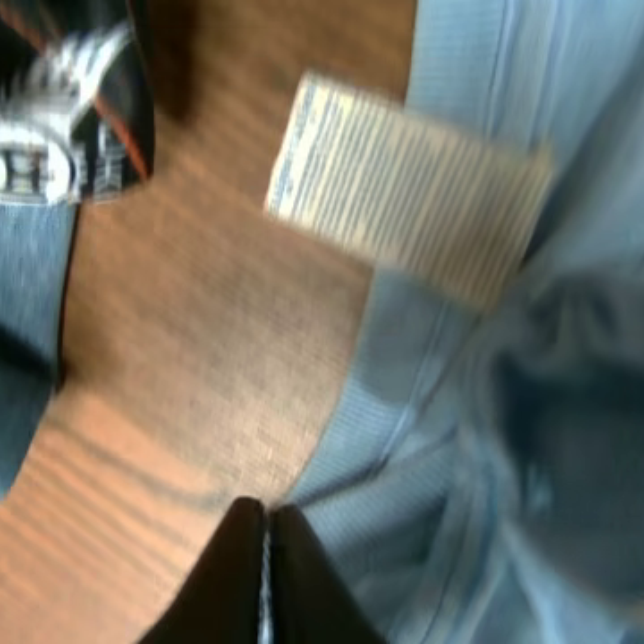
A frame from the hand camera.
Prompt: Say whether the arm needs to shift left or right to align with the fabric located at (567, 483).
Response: right

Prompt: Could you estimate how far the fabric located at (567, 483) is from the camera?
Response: 10.8 centimeters

